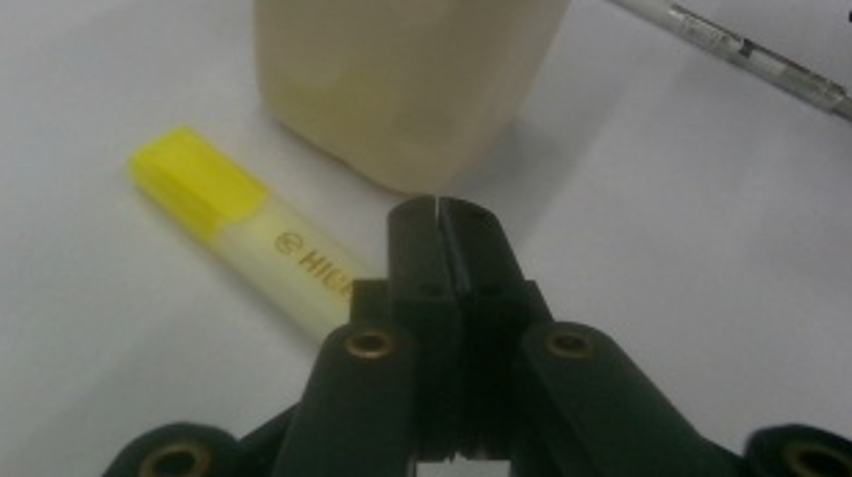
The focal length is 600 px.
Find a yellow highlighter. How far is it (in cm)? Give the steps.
Pixel: (256, 231)
Edge pixels: (222, 259), (274, 194)
Apparent size = √((274 − 222)² + (259 − 194)²) = 83 px
Physical size ≈ 2.4 cm
Depth = focal length × physical size ÷ apparent size = 600 × 2.4 ÷ 83 = 17.3 cm
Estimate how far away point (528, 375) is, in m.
0.069
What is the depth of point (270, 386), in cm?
15.5
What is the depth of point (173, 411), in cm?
14.7
